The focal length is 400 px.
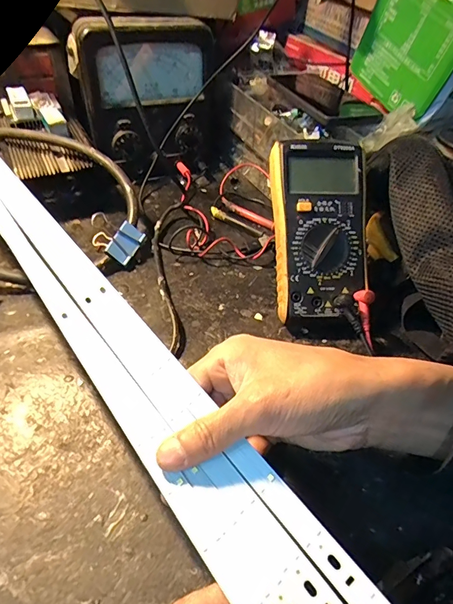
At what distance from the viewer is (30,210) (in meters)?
0.379

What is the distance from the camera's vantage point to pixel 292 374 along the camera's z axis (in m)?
0.226

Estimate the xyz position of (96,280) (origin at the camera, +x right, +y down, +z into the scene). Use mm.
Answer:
(-103, -17, 322)

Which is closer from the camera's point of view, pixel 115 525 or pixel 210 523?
pixel 210 523

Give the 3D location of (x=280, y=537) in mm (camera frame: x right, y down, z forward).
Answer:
(28, 123, 211)

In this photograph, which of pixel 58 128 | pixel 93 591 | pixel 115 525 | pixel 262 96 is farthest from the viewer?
pixel 262 96

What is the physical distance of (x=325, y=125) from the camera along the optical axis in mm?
449

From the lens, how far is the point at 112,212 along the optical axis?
0.495 meters

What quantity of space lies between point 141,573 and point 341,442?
0.135 m

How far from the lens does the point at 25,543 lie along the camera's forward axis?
23.2cm

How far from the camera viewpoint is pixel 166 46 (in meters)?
0.486

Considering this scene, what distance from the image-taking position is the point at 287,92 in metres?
0.507

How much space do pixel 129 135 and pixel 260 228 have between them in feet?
0.670

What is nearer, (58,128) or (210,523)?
(210,523)

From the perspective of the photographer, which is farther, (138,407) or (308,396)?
(138,407)

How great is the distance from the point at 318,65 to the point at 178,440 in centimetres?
62.2

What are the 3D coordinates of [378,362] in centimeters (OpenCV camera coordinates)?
(9.0, 3.6, 24.0)

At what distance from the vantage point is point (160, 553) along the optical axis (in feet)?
0.768

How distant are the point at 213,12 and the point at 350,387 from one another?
527mm

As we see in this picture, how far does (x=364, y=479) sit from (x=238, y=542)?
107mm

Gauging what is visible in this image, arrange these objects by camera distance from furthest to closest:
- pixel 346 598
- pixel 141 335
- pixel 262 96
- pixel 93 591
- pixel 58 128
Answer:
1. pixel 262 96
2. pixel 58 128
3. pixel 141 335
4. pixel 93 591
5. pixel 346 598

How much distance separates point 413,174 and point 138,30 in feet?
1.128

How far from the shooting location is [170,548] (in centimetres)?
23.6
